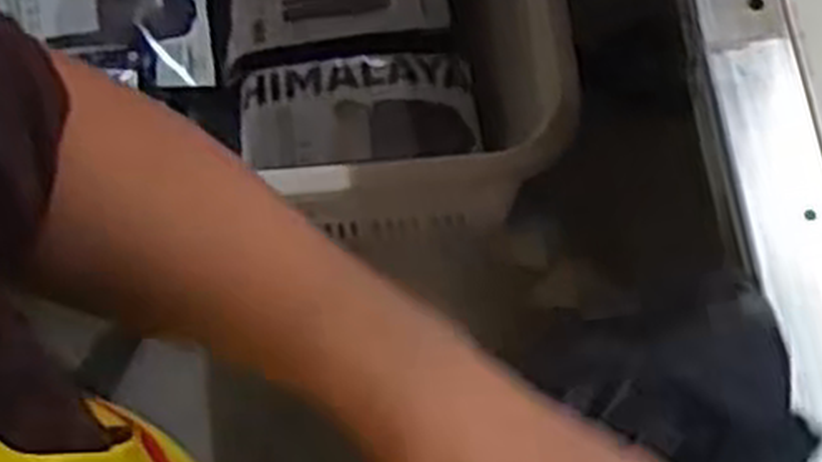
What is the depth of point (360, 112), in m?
1.351
